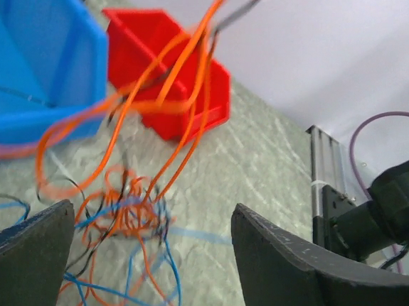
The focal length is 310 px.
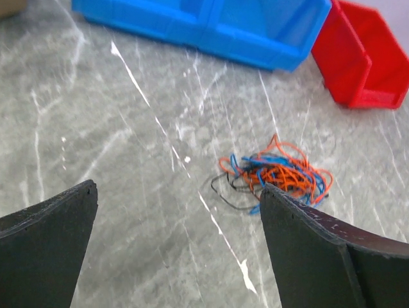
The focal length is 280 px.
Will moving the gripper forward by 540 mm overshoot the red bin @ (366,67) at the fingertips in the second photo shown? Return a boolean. True
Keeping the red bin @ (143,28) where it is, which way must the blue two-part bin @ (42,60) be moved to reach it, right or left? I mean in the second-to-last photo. Right.
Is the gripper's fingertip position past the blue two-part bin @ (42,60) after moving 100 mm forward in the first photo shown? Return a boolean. False
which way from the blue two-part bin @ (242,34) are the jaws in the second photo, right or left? Left.
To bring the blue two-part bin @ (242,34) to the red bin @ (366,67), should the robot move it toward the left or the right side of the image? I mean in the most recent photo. Right.
